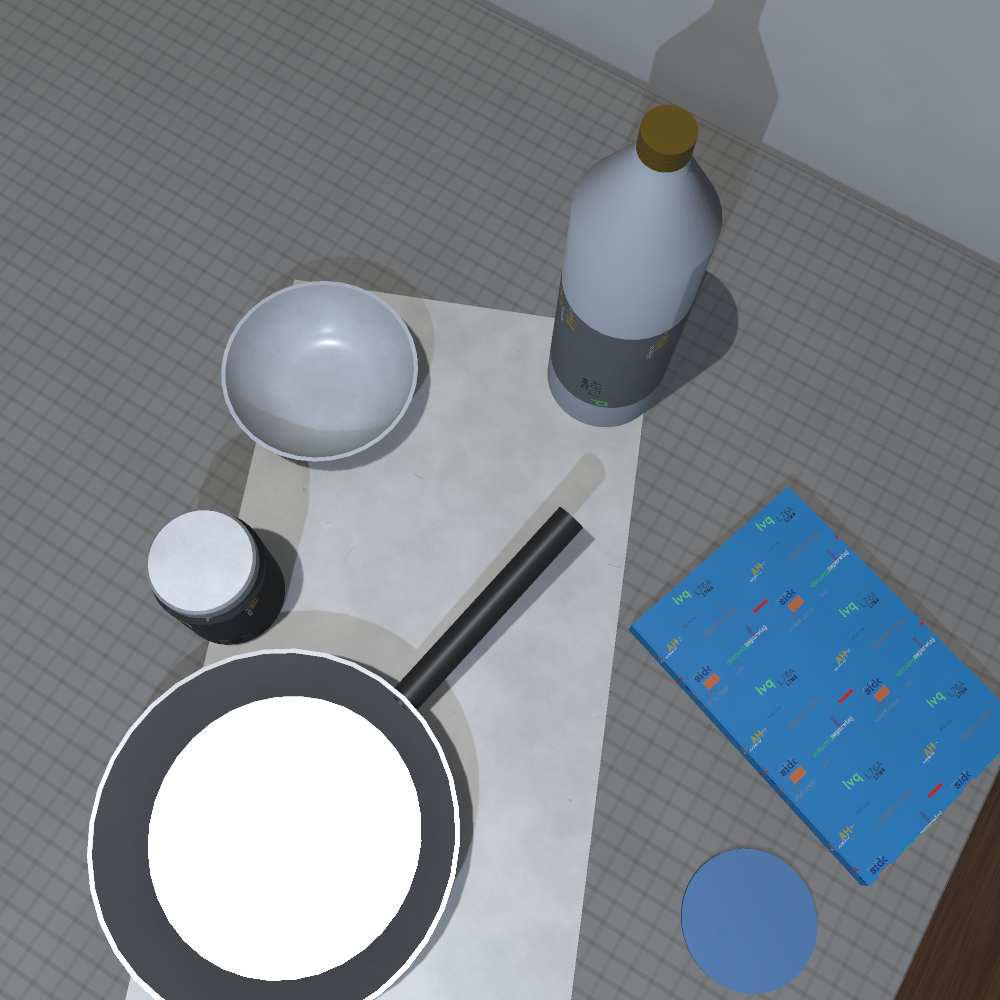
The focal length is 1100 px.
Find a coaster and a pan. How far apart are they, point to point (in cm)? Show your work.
Coaster: pixel (749, 921), depth: about 74.3 cm
Pan: pixel (288, 818), depth: about 75.6 cm
Offset across the image: about 32.0 cm
Depth offset = 75.6 - 74.3 = 1.3 cm
Straight-line distance = sqrt(offset across the image^2 + depth offset^2) = sqrt(32.0^2 + 1.3^2) = 32.0 cm
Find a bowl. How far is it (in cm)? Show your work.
Location: (319, 371)
Edge pixels: (221, 371), (417, 371)
Size in pixels = 417 - 221 = 196 px
True size: about 14.5 cm
Distance from the camera = focal length * true size / size in pixels = 1100 * 14.5 / 196 = 81.4 cm
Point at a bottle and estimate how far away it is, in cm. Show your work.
Location: (631, 270)
Edge pixels: (567, 240), (697, 290)
Size in pixels = sqrt((697 - 567)^2 + (290 - 240)^2) = 139 px
True size: about 8.4 cm
Distance from the camera = focal length * true size / size in pixels = 1100 * 8.4 / 139 = 66.5 cm
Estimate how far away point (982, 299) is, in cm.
89.0
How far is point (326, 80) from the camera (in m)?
0.940
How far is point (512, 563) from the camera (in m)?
0.751
